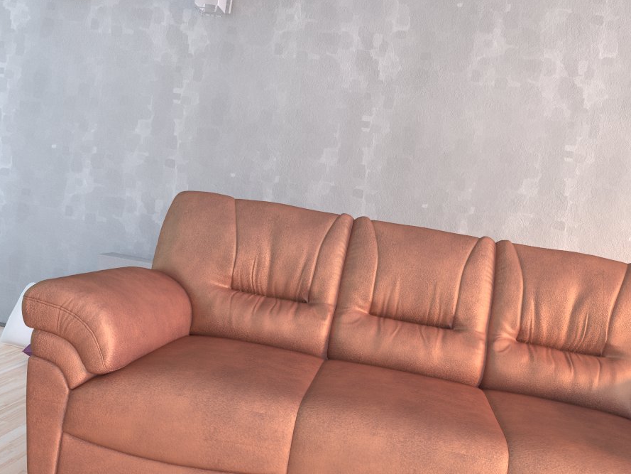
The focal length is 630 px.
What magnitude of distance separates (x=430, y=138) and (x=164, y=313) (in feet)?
5.90

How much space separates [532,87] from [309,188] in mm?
1265

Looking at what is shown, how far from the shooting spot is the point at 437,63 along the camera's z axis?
3284 mm

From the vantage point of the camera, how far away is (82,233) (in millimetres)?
3578

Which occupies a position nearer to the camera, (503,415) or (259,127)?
(503,415)

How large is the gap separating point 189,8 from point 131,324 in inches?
86.8

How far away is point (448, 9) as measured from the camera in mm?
3270

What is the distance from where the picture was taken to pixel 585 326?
7.30 feet

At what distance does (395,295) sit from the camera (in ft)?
7.55

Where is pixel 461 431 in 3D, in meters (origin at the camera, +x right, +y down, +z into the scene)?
(0.39, 0.52, 1.66)

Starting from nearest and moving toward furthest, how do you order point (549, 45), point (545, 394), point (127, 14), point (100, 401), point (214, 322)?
point (100, 401) → point (545, 394) → point (214, 322) → point (549, 45) → point (127, 14)

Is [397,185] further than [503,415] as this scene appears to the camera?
Yes

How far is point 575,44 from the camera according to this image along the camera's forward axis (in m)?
3.19

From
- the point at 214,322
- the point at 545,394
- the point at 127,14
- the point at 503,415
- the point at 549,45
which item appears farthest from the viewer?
the point at 127,14

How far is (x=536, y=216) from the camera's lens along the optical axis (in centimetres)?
324

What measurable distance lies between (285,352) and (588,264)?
3.83ft

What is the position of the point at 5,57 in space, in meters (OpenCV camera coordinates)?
(-1.76, -1.02, 3.61)

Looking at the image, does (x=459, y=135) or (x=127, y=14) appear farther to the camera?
(x=127, y=14)

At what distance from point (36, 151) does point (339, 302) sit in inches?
87.4

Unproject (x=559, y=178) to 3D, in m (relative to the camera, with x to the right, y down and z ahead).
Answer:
(1.25, -0.30, 3.22)

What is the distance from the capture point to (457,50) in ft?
10.7

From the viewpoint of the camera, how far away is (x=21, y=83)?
3603 mm

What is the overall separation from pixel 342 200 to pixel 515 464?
1.98m
